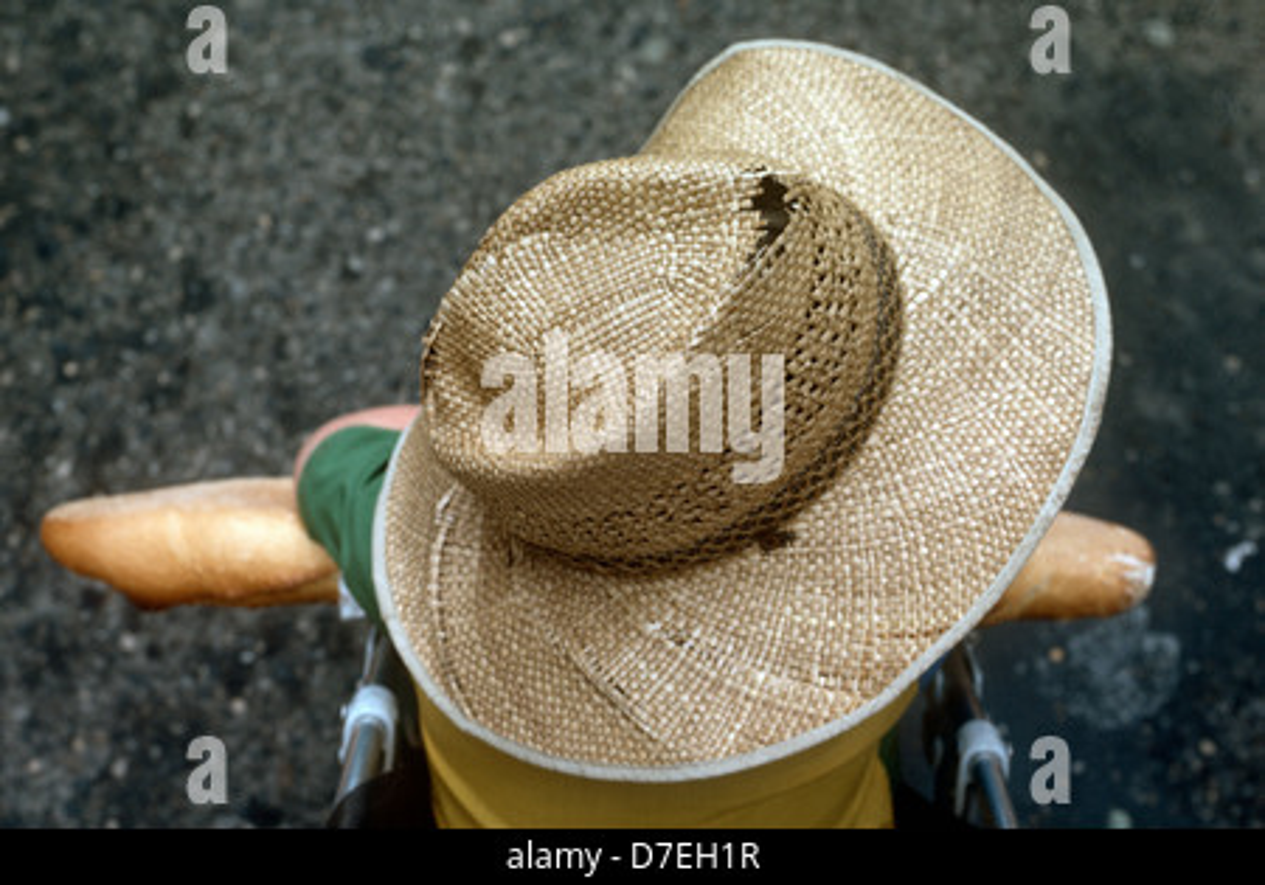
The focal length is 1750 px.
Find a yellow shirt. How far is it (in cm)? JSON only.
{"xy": [695, 802], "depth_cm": 80.4}
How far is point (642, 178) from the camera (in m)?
0.742
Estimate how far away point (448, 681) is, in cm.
80.8
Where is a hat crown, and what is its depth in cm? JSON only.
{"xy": [659, 358], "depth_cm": 71.5}
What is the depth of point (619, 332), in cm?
72.2
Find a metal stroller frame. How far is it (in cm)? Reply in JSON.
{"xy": [406, 768], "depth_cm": 94.0}
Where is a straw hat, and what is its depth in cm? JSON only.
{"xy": [853, 391], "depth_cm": 76.3}
